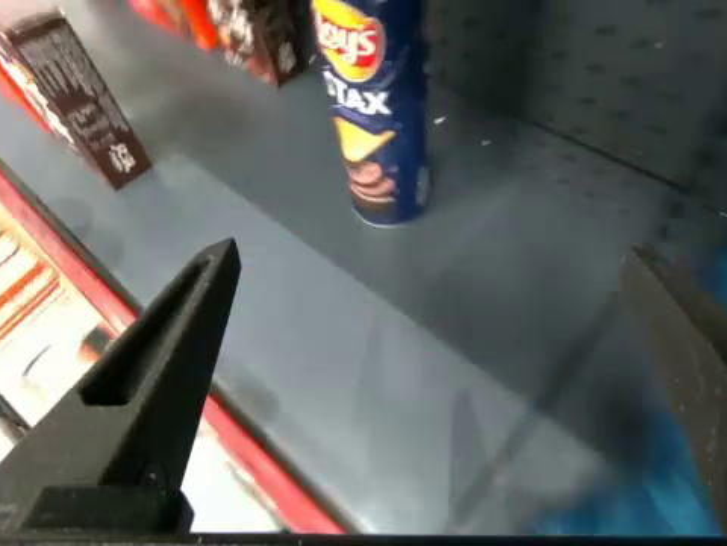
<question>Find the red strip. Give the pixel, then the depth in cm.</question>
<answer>(93,285), 41.4 cm</answer>
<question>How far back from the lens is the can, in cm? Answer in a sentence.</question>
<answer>In this image, the depth of the can is roughly 30.3 cm.</answer>
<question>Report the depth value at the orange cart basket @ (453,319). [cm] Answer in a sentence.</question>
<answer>I'd need a view that shows the orange cart basket, and this one doesn't.</answer>
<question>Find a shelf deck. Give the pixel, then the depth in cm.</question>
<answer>(446,366), 33.3 cm</answer>
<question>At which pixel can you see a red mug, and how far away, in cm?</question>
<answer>I don't see a red mug.</answer>
